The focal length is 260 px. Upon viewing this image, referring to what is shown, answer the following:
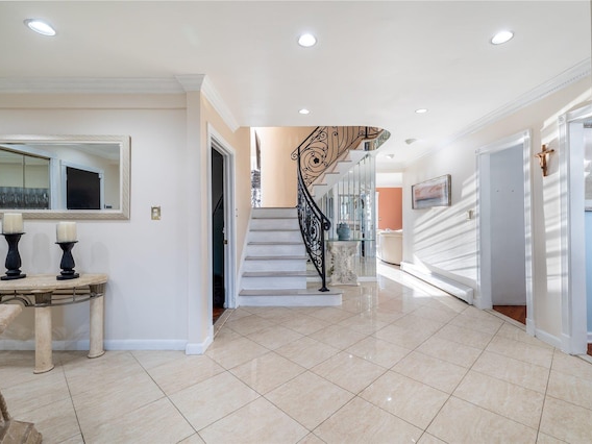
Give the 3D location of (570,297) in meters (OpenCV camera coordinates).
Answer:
(2.56, 0.70, 2.35)

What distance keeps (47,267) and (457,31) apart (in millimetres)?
4047

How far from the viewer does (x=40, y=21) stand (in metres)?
1.82

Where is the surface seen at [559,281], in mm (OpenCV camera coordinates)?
(2552, 581, 2459)

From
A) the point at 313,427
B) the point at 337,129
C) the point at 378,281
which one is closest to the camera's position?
the point at 313,427

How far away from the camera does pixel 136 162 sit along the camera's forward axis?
264 cm

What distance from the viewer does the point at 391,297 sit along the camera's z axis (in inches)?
164

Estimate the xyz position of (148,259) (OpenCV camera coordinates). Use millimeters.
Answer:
(-1440, 363, 2658)

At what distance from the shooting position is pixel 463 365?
220cm

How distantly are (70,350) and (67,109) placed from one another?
2.33 metres

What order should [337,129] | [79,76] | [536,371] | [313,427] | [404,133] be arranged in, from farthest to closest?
[337,129] → [404,133] → [79,76] → [536,371] → [313,427]

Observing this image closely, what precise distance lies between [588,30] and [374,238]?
401 centimetres

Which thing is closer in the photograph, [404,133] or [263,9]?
[263,9]

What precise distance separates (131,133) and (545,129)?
13.6ft

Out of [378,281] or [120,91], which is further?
[378,281]

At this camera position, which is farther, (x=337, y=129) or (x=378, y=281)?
(x=337, y=129)

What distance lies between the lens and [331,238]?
17.3 ft

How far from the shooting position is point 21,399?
1.94 meters

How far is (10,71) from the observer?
245 cm

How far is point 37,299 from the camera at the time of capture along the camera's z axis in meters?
2.31

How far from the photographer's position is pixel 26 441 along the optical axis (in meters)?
1.47

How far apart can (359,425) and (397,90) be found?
2.89 m

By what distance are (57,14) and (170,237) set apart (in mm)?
1752
